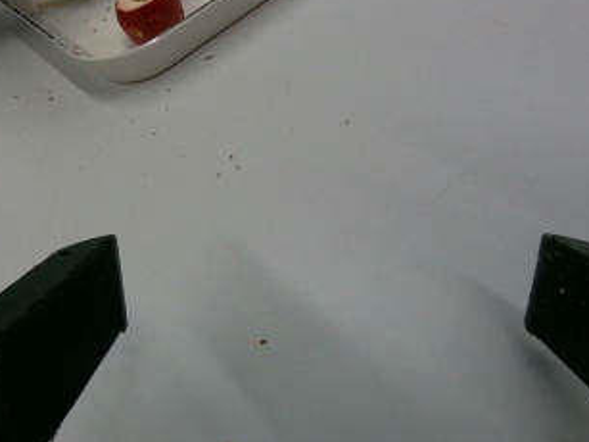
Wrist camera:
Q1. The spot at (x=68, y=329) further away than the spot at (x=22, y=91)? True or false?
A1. false

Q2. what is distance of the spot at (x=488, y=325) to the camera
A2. 10.6 centimetres

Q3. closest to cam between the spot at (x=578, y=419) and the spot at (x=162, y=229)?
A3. the spot at (x=578, y=419)

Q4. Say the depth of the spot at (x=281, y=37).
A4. 19.1 centimetres

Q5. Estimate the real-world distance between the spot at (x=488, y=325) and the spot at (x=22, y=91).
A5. 22.6 centimetres

